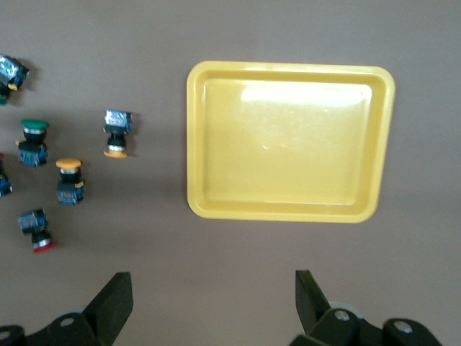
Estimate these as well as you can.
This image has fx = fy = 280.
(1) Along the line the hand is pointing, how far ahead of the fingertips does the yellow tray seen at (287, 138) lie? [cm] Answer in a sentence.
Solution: Looking down the gripper's axis, the fingertips are behind the yellow tray seen at (287, 138) by 33.7 cm.
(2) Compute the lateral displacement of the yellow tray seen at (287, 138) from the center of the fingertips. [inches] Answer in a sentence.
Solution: Seen from the wrist camera, the yellow tray seen at (287, 138) is offset from the fingertips by 4.3 in right.
